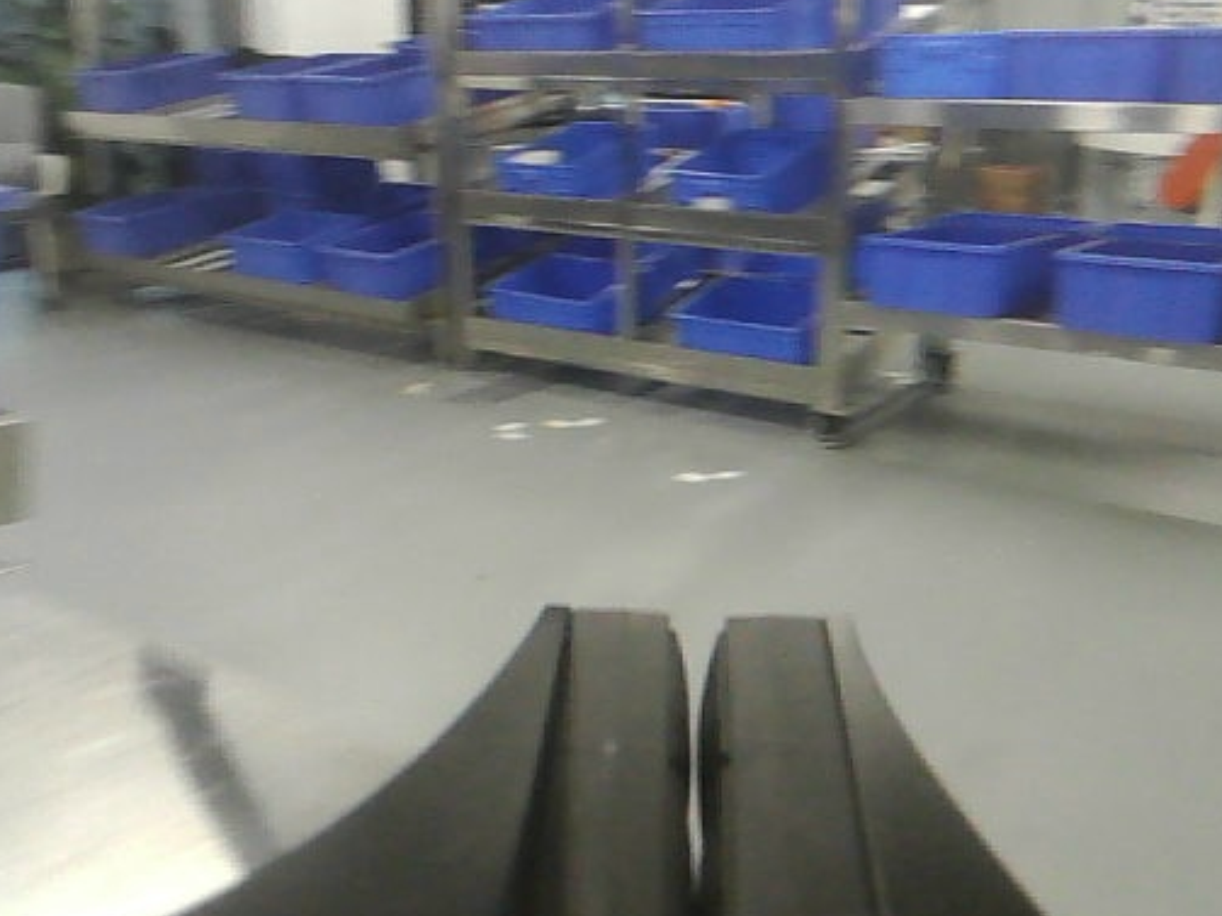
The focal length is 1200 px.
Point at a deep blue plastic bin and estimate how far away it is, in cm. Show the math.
Position in the image: (1055, 64)
Edges: (1009, 65), (1169, 65)
Apparent span = 1169 − 1009 = 160 px
True span ≈ 33.2 cm
Distance from the camera = focal length × true span / apparent span = 1200 × 33.2 / 160 = 249.0 cm
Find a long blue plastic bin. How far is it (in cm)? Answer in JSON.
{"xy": [977, 261], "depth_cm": 268.7}
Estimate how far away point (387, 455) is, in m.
2.981
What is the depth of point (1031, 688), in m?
1.905
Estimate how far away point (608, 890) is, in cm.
8.2
